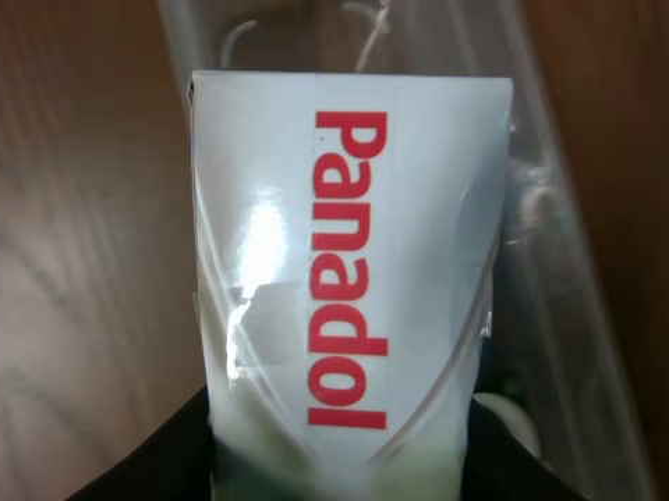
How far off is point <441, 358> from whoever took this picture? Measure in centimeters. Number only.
6.9
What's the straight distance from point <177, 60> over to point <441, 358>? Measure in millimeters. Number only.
252
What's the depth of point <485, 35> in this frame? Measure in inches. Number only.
11.0
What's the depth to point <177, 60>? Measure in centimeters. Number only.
25.9
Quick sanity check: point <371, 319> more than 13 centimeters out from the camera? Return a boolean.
False
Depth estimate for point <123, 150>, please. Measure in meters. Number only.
0.254
